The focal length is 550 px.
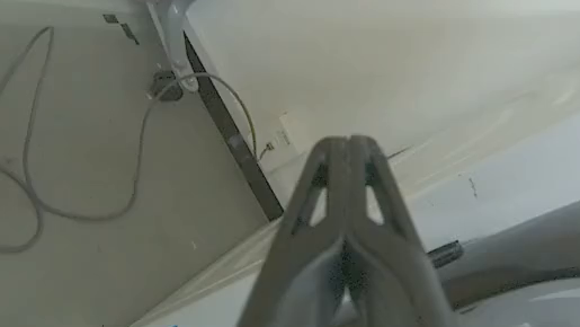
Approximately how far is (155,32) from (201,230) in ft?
1.50

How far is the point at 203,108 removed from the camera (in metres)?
1.22

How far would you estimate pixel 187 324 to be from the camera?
705 mm

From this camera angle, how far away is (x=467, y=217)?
1.754ft

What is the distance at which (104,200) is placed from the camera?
0.90 metres

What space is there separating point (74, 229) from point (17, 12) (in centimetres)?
37.7

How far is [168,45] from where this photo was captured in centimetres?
121.9

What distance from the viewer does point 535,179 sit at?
1.624 feet

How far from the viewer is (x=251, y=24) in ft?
3.90

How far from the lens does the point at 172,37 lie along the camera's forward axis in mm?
1212

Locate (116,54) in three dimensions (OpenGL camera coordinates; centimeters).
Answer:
(-32.6, 20.7, -107.7)

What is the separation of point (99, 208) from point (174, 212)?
0.15m

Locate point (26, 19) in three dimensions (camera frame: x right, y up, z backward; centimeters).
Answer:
(-43.0, 23.7, -93.9)

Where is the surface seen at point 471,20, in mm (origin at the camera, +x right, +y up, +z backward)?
(334, 262, -973)

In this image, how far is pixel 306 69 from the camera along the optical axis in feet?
3.76
